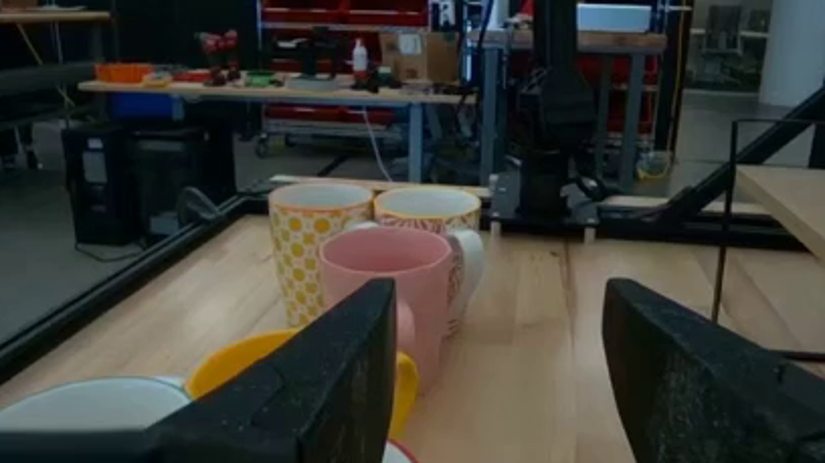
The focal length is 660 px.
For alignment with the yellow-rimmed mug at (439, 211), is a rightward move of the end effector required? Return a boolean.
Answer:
False
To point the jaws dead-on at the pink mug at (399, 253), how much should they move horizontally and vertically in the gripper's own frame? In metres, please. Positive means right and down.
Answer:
[-0.050, 0.147]
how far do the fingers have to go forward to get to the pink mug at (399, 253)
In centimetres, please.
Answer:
34.5
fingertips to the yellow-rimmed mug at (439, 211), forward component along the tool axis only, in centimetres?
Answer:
38.8
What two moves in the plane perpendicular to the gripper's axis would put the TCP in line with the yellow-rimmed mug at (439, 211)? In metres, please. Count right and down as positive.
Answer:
[-0.021, 0.129]
